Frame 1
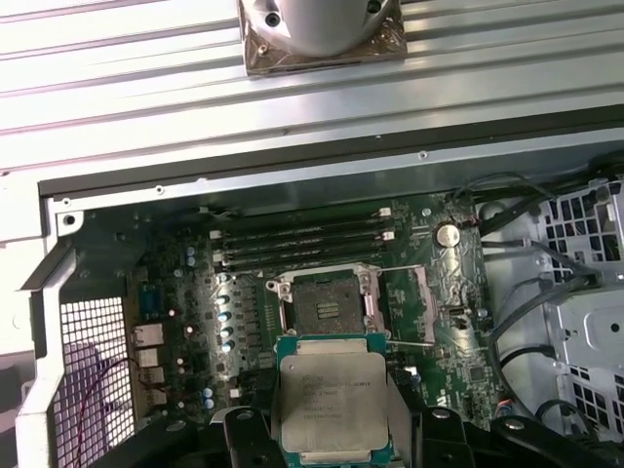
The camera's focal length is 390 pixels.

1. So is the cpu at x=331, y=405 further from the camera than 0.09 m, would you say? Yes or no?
yes
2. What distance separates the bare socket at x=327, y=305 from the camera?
0.339 m
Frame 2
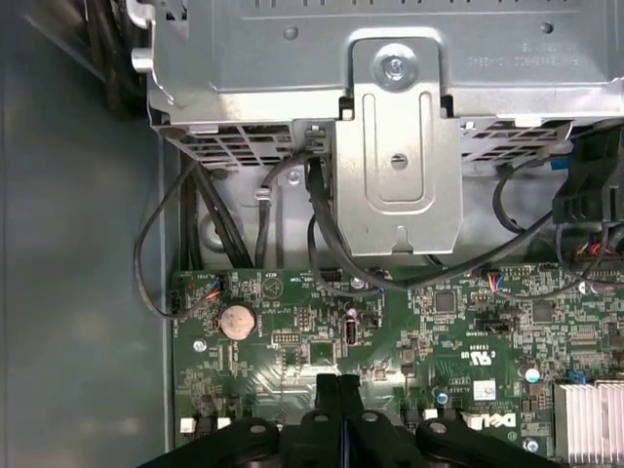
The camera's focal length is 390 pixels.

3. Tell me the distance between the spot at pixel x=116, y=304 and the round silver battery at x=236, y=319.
0.070 m
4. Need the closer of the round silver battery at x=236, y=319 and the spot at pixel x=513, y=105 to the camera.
the spot at pixel x=513, y=105
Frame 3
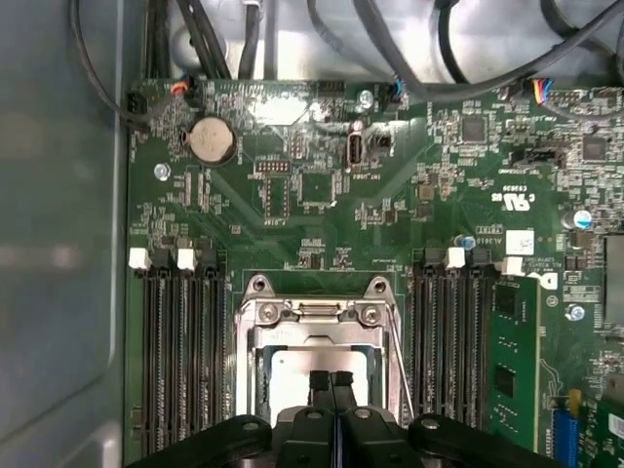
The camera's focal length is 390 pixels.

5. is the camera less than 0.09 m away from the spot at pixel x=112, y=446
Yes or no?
no
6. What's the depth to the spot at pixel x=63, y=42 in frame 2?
0.136 m
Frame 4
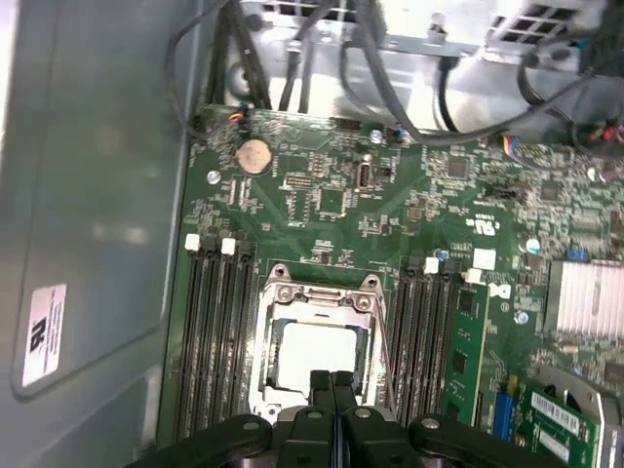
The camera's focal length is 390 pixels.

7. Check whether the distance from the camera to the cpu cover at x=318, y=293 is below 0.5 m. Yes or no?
yes
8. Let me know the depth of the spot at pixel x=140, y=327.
0.198 m
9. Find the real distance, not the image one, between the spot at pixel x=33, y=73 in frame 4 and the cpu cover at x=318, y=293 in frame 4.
0.166 m
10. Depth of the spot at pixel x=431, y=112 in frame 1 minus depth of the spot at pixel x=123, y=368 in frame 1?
0.073 m
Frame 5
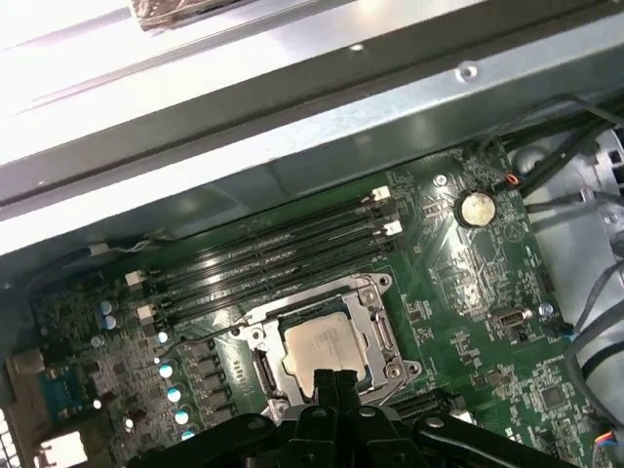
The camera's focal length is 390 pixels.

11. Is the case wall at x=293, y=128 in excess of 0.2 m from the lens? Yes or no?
no
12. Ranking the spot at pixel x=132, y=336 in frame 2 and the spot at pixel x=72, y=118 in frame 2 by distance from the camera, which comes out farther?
the spot at pixel x=132, y=336 in frame 2
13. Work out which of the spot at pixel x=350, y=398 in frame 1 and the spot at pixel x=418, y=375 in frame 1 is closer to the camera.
the spot at pixel x=350, y=398 in frame 1
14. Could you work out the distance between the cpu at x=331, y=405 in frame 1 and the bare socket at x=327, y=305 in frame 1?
0.181 m
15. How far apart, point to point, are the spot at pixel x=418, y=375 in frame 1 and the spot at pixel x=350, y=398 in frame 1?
0.197 m
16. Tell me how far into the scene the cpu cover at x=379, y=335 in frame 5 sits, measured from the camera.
0.226 m
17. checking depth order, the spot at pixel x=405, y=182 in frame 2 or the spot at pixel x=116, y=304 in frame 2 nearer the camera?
the spot at pixel x=405, y=182 in frame 2
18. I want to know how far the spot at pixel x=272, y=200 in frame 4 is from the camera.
0.233 m
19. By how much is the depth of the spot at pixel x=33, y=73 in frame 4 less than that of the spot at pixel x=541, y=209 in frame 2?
0.140 m
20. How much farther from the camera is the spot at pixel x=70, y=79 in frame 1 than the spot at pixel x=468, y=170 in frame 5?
0.145 m
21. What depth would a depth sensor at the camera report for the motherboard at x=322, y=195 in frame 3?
0.181 m
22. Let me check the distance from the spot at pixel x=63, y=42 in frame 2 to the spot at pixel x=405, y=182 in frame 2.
0.134 m
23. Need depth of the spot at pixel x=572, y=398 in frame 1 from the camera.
0.339 m
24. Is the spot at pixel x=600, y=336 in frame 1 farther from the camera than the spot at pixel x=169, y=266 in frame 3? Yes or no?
yes
